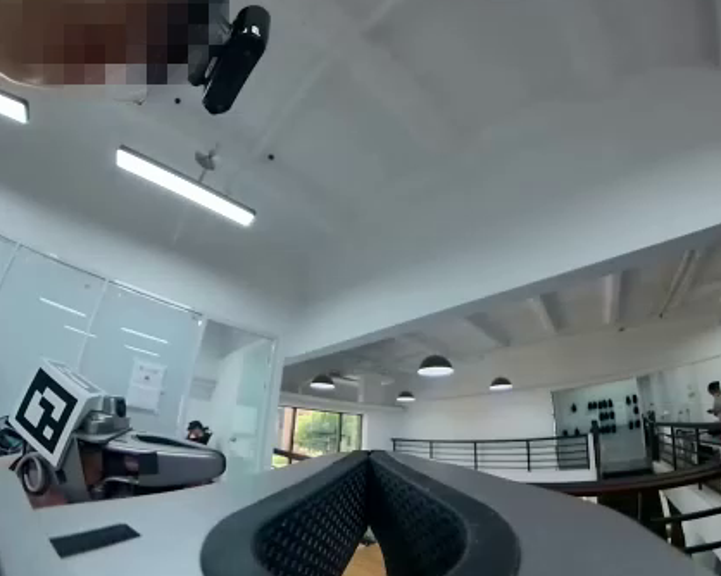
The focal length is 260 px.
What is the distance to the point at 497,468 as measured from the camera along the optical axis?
5614 millimetres

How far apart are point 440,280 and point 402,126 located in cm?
155.4

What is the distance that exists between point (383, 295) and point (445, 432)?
673.9cm

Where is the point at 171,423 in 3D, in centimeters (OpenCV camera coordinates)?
(-199.1, 134.0, 218.1)

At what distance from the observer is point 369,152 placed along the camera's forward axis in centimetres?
263.3

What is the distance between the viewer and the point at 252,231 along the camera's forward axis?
3.599 metres

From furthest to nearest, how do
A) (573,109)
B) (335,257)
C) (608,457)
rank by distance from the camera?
(608,457), (335,257), (573,109)

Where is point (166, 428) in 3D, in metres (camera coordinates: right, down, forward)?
(-2.027, 1.376, 2.124)

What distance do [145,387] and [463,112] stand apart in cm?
410.2

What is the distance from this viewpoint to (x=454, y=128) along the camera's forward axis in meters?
2.292

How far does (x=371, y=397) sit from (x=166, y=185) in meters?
6.236

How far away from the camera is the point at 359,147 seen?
2.590 metres

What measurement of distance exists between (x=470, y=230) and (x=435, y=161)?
101.4cm

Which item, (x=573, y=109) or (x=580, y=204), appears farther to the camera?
(x=573, y=109)

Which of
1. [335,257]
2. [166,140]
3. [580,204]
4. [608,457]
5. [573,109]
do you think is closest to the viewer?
[580,204]

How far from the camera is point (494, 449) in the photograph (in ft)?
19.470

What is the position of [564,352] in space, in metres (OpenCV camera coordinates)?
(5.339, 1.582, 5.534)

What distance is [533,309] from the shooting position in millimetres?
4830

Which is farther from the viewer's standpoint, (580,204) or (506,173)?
(506,173)

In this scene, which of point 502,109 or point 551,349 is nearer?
point 502,109

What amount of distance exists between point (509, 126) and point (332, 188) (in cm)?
202.0

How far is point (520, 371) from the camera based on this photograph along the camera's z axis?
242.00 inches

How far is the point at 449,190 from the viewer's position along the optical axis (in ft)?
8.159
